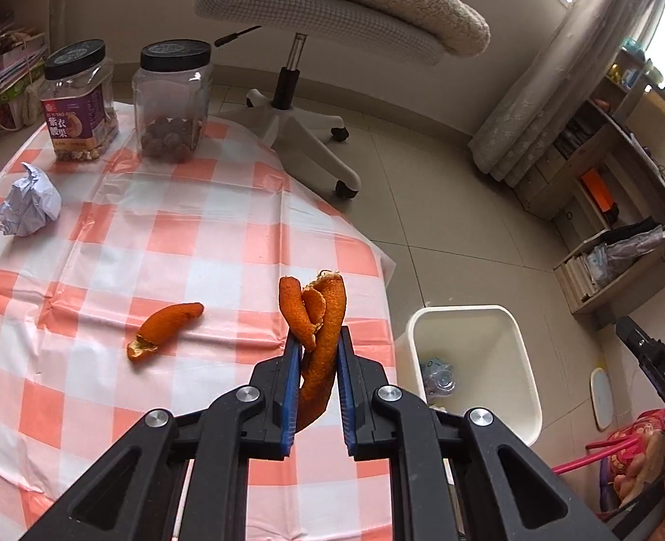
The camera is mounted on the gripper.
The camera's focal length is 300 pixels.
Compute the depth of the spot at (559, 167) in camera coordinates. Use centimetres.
Roughly 104.9cm from the viewpoint.

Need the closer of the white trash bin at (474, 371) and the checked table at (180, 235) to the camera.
The checked table sits closer.

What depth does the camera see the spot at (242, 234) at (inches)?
I'd say 12.8in.

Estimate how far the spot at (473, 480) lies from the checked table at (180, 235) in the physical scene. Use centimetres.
Around 32.9cm.

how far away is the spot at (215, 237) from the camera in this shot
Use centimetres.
The spot at (215, 237) sits about 31.1cm away.

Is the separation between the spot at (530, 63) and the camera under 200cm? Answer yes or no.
yes

